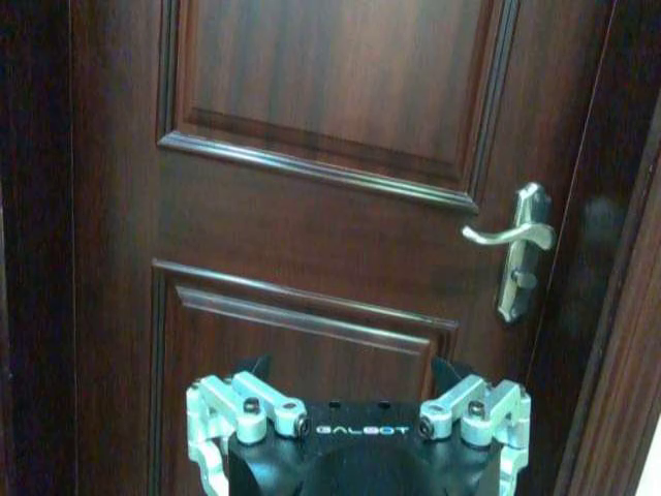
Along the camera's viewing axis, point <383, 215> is 17.5 inches out.
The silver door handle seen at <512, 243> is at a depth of 17.2 inches.
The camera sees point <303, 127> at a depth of 17.0 inches.
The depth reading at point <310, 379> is 19.1 inches.
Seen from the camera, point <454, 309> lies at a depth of 18.2 inches.
